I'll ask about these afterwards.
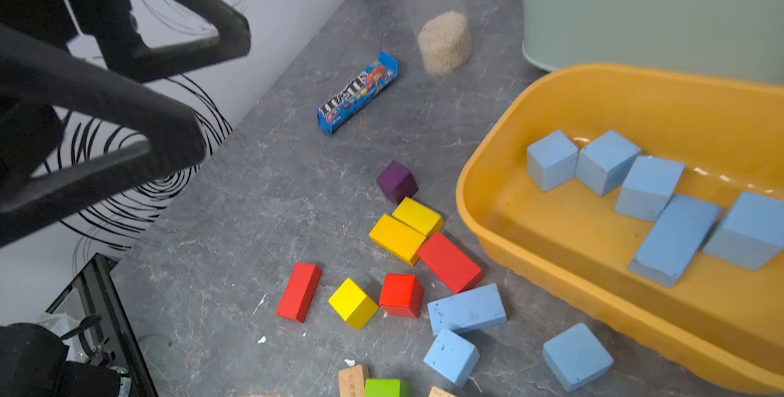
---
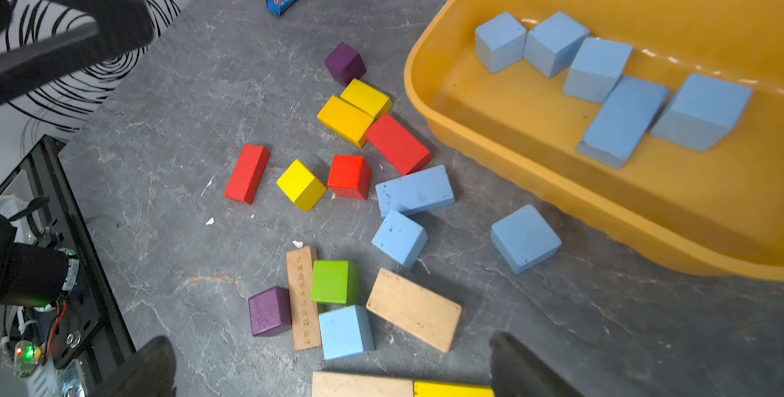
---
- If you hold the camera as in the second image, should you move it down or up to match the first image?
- Up
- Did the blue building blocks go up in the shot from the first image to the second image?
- Yes
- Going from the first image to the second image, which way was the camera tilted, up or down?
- Down
